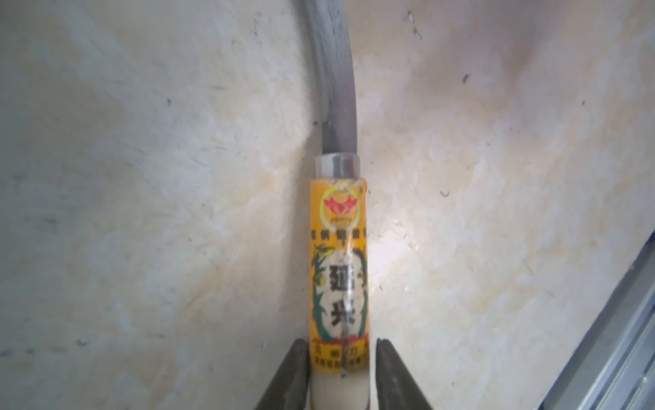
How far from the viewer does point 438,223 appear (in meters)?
0.110

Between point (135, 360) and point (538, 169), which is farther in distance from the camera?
point (538, 169)

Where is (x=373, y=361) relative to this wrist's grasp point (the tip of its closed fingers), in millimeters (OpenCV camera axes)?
(17, 11, 9)

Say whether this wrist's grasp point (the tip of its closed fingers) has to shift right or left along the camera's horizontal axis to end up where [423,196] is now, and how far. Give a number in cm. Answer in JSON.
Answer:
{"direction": "right", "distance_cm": 4.1}

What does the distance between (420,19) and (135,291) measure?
0.482 ft

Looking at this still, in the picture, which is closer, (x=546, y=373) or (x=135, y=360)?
(x=135, y=360)

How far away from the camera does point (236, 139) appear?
81 millimetres

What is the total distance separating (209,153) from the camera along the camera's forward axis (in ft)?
0.260

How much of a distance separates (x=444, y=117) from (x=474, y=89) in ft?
0.071

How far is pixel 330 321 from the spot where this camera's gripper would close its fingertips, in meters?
0.028

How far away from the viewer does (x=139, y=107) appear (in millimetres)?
72

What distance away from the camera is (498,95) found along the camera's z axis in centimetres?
11.3

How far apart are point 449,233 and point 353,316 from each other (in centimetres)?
6.6

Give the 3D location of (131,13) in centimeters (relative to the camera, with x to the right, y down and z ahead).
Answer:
(-6.2, -5.8, 7.0)

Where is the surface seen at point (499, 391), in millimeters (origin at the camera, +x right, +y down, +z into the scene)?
(94, 93, 130)

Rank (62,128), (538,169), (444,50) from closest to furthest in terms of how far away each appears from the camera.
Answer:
(62,128) → (444,50) → (538,169)

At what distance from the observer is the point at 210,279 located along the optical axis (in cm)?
8.2

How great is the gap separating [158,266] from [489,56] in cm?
16.3

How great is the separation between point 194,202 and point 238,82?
4.2 centimetres

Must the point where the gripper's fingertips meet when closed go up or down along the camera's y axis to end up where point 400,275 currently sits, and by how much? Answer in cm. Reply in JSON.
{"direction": "up", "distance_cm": 2.5}

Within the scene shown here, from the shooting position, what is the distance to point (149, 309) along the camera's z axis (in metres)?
0.077

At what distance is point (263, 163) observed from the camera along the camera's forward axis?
0.085 m

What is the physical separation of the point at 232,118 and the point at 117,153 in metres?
0.036

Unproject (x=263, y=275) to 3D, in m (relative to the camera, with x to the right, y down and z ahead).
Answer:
(-0.027, 0.021, 0.087)

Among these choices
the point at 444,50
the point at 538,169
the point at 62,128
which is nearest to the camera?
the point at 62,128

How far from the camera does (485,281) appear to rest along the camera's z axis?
0.121m

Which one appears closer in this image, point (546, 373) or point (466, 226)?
point (466, 226)
